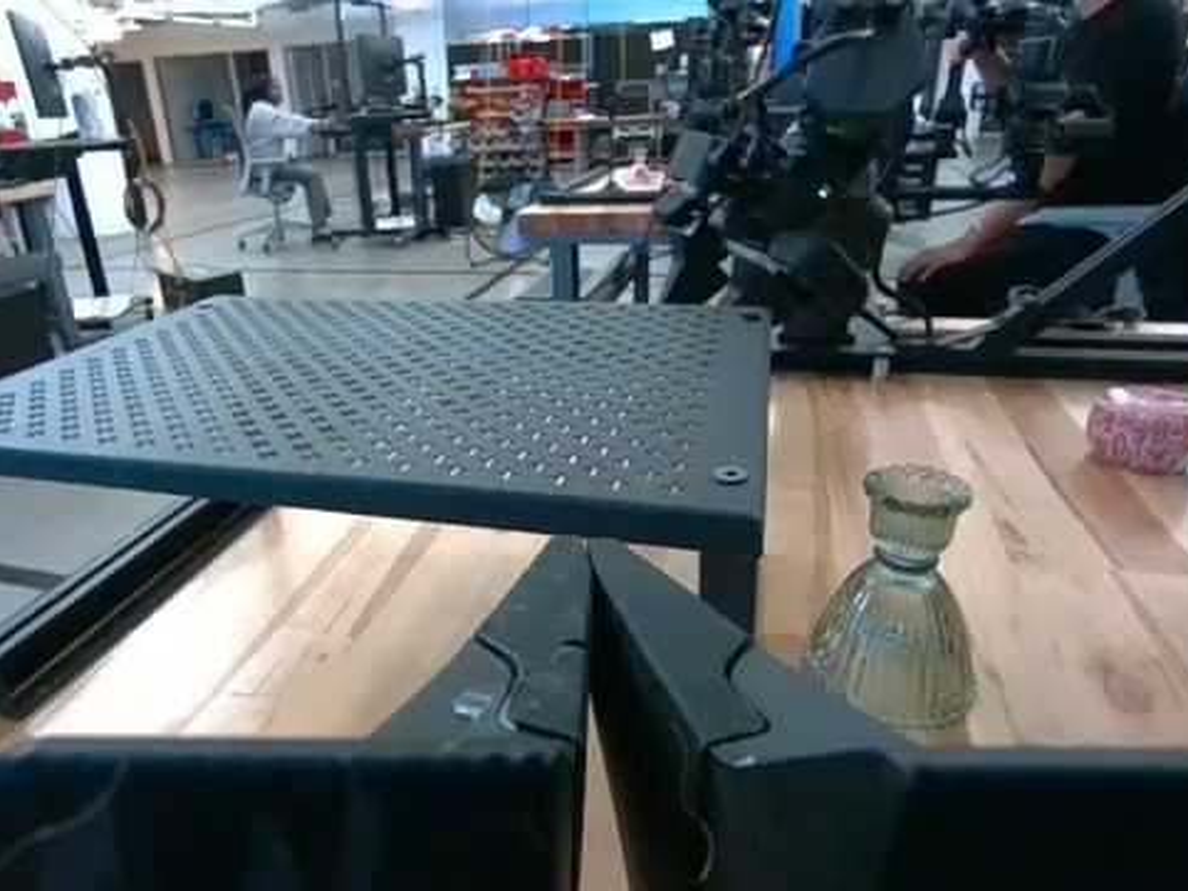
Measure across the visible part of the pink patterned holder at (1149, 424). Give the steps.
True span ≈ 5.2 cm
Edge pixels: (1141, 470), (1157, 390)
Span in the image = √((1157 - 1141)² + (470 - 390)²) = 82 px
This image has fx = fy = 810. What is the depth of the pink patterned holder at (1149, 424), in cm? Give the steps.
Depth = focal length · true span / span in the image = 810 · 5.2 / 82 = 51.4 cm
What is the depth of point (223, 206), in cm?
426.9
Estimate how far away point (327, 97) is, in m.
4.153
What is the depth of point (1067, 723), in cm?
31.6
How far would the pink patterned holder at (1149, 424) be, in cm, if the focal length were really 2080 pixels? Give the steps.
Depth = focal length · true span / span in the image = 2080 · 5.2 / 82 = 131.9 cm
